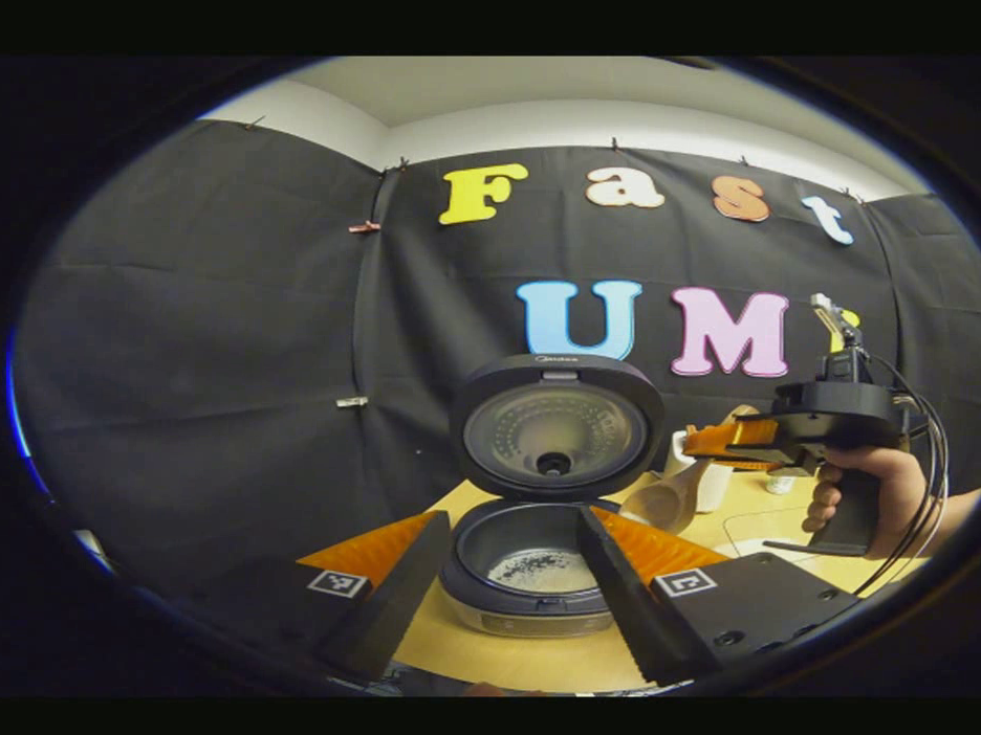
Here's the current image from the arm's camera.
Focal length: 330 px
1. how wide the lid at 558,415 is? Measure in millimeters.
236
